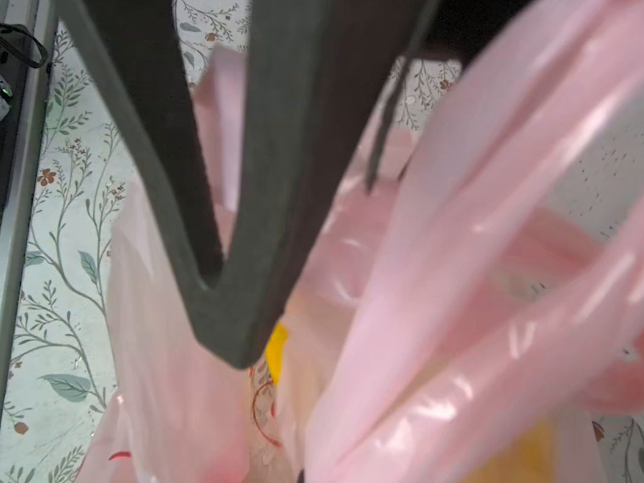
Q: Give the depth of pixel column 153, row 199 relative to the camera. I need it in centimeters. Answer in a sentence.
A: Along the camera's viewing axis, pixel column 153, row 199 is 7.6 cm out.
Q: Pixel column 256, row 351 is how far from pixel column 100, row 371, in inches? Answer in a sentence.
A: The distance of pixel column 100, row 371 from pixel column 256, row 351 is about 9.4 in.
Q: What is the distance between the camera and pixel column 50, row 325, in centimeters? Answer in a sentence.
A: Pixel column 50, row 325 appears at a camera distance of 28.2 cm.
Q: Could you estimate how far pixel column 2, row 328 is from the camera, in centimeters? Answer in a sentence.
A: Along the camera's viewing axis, pixel column 2, row 328 is 28.2 cm out.
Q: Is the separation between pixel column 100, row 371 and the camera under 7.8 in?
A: no
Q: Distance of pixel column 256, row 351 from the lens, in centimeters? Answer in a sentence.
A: From the lens, pixel column 256, row 351 is about 8.0 cm away.
